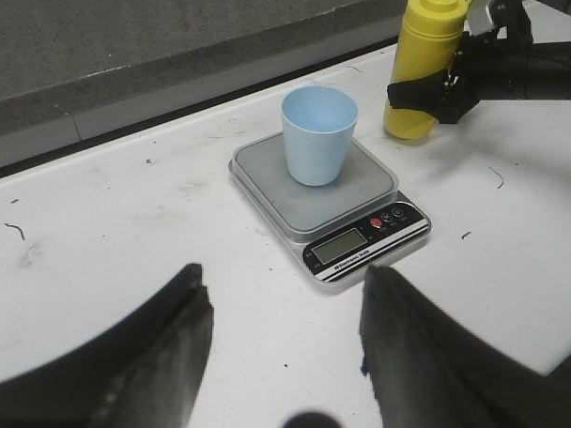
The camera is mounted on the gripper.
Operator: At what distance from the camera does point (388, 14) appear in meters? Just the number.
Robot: 0.708
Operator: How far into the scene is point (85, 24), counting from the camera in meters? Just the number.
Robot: 0.512
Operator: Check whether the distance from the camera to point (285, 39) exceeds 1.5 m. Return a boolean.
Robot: false
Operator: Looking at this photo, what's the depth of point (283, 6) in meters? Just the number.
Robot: 0.632
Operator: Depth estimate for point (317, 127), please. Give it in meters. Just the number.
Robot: 0.476
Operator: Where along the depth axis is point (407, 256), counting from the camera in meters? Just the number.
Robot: 0.469
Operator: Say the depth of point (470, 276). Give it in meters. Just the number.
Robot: 0.456
